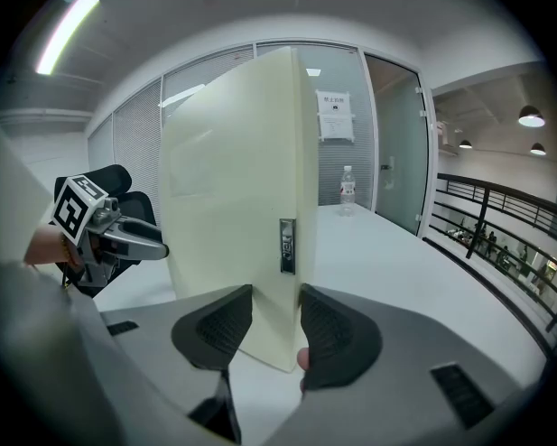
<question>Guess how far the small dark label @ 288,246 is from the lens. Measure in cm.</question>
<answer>10.1 centimeters</answer>
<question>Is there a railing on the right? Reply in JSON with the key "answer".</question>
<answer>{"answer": "yes"}</answer>
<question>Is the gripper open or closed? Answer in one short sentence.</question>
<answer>The gripper is partly open.</answer>
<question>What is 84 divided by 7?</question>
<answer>It's 12.</answer>
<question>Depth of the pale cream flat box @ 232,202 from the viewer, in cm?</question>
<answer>11.2 centimeters</answer>
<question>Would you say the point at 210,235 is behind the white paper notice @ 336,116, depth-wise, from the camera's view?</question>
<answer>no</answer>
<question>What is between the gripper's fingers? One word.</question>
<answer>Box</answer>
